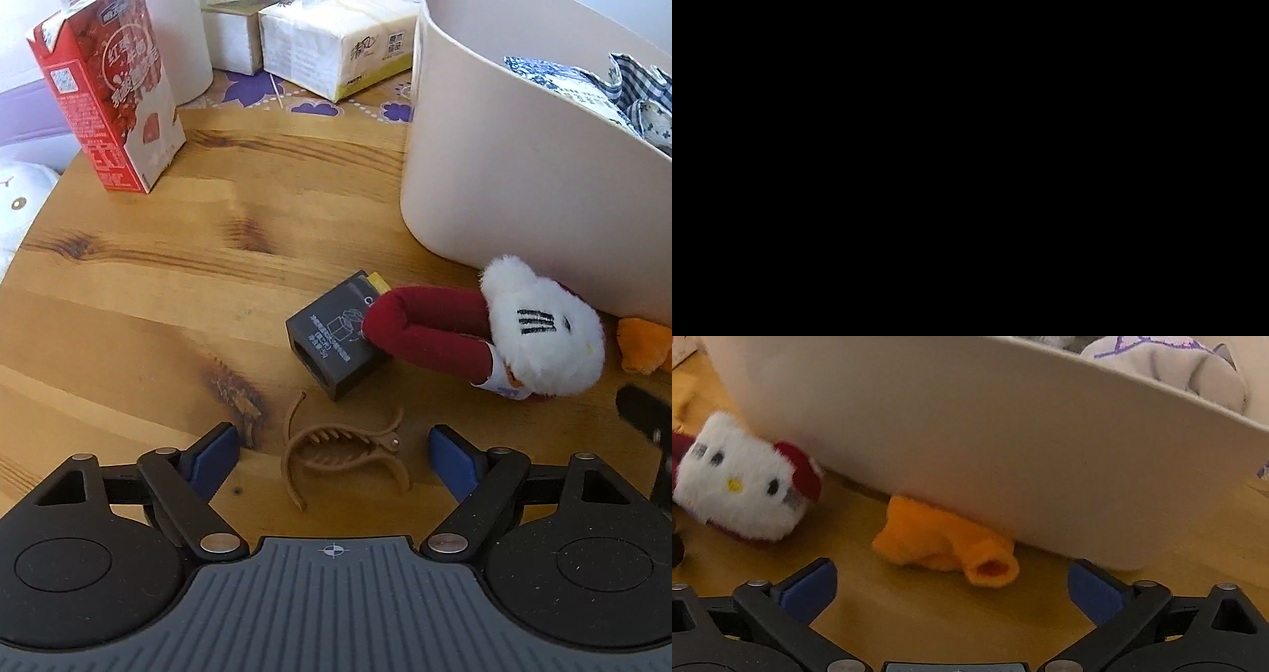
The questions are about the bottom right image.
[INFO] the orange sock located at column 945, row 540 width across: 2.6 centimetres
[INFO] the orange sock located at column 945, row 540 length: 6.1 centimetres
